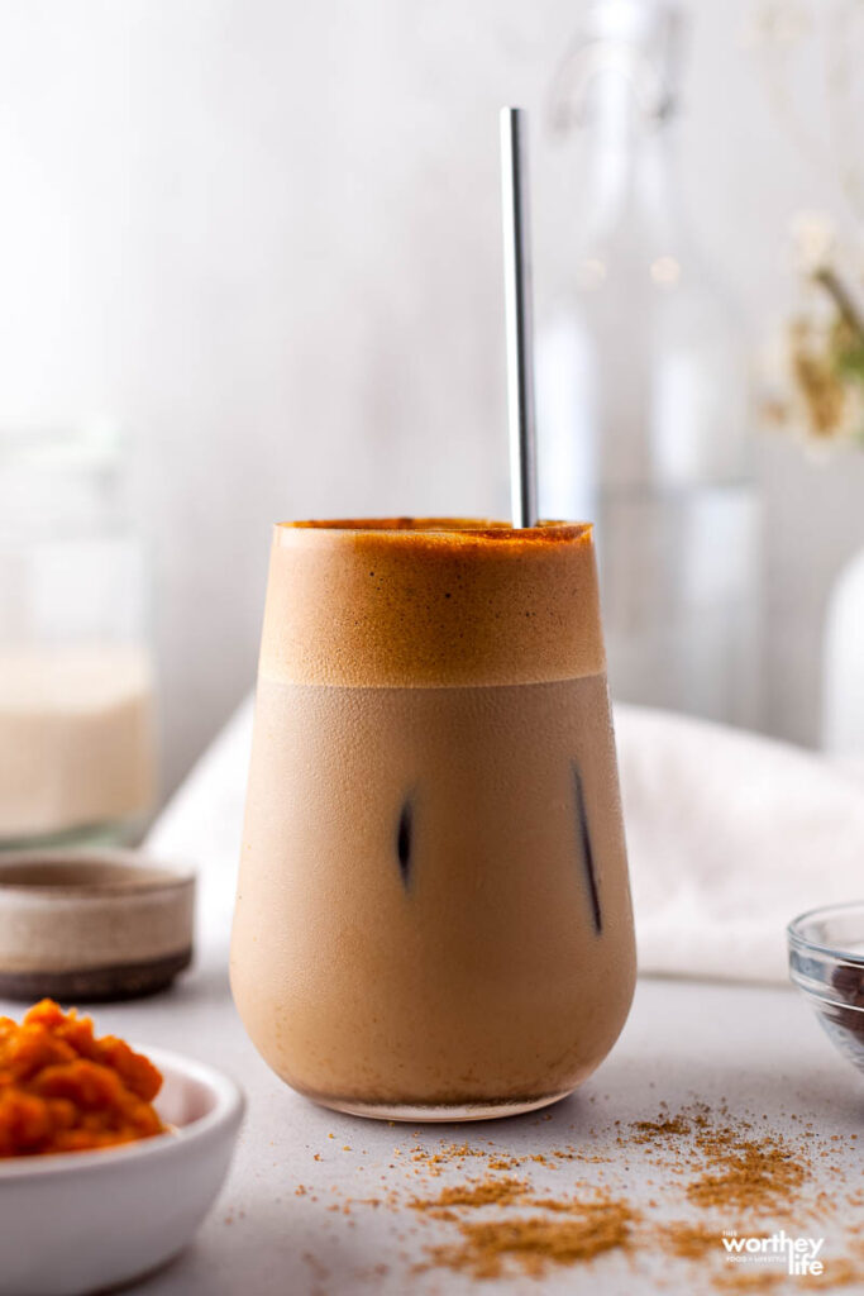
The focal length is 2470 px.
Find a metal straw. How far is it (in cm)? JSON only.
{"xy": [518, 314], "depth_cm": 52.5}
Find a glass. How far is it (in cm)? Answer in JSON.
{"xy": [433, 819], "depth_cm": 50.5}
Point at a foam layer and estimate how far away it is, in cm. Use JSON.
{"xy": [432, 604], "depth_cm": 50.4}
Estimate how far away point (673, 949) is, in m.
0.651
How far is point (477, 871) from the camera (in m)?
0.506
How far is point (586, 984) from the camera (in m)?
0.515
